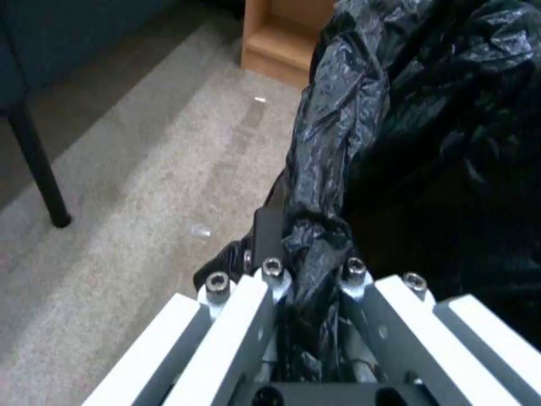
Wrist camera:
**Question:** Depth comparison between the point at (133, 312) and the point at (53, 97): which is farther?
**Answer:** The point at (53, 97).

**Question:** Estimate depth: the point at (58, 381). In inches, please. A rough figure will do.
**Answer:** 14 inches.

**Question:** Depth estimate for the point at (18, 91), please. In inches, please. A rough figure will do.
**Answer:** 14 inches.

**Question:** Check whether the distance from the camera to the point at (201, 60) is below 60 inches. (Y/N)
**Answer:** Y.

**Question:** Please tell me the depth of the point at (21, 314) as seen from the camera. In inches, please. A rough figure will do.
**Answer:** 15 inches.

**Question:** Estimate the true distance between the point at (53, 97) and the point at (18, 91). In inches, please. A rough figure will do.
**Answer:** 15 inches.

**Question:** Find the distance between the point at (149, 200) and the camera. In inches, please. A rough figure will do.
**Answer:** 22 inches.

